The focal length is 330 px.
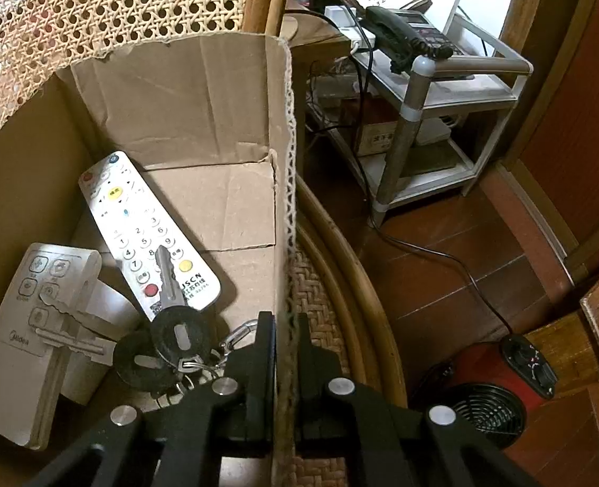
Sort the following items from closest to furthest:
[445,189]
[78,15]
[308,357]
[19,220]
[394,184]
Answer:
[308,357] → [19,220] → [78,15] → [394,184] → [445,189]

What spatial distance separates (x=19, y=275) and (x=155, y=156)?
132 mm

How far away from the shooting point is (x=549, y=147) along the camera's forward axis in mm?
677

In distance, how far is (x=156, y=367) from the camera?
138 mm

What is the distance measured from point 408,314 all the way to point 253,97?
1.884ft

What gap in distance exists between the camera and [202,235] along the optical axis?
199mm

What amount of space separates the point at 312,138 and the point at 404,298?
46.5cm

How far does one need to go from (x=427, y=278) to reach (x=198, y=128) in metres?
0.616

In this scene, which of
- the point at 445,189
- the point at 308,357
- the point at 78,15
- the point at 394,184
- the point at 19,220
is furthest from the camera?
the point at 445,189

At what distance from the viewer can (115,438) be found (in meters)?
0.053

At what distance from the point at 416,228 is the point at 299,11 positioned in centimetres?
54.2

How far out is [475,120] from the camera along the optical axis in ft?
2.312

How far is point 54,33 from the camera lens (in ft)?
0.548

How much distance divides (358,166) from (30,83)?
65.2cm

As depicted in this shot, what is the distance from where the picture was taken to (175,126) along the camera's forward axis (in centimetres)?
20.1

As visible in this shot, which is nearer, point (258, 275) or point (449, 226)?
point (258, 275)

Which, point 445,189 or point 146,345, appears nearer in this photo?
point 146,345

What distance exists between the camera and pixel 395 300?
65.8 cm

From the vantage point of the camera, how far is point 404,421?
67mm

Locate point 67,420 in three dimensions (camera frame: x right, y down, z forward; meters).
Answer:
(-0.129, 0.101, 0.129)

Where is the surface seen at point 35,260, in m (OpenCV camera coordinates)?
(-0.144, 0.010, 0.135)

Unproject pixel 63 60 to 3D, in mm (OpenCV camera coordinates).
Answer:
(-197, -155, 188)

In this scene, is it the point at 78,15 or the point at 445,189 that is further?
the point at 445,189
